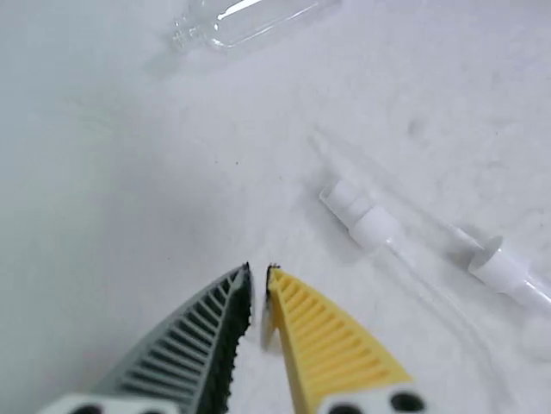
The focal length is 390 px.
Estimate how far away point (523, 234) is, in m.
0.194
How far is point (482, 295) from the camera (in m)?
0.189
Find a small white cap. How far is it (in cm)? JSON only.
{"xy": [370, 224], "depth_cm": 19.7}
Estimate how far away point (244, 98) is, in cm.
21.4
